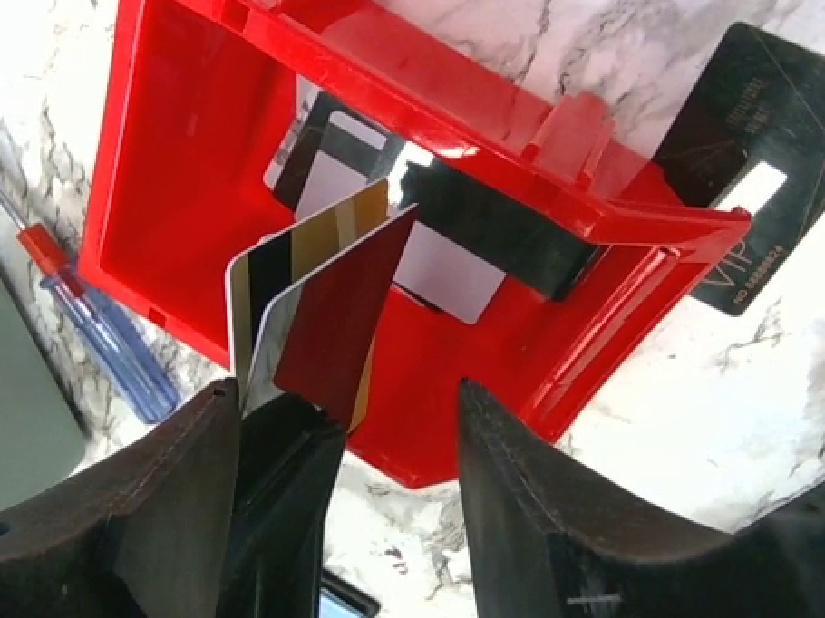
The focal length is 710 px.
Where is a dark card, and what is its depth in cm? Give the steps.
Location: (771, 111)
Opposite edges: (686, 104), (822, 212)
Span in the image = √((822 - 686)² + (212 - 104)²) = 174 px
True span ≈ 5.5 cm
Depth = focal length · true span / span in the image = 710 · 5.5 / 174 = 22.4 cm
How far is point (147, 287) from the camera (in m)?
0.247
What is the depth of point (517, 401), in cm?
25.5
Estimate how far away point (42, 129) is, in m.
0.331
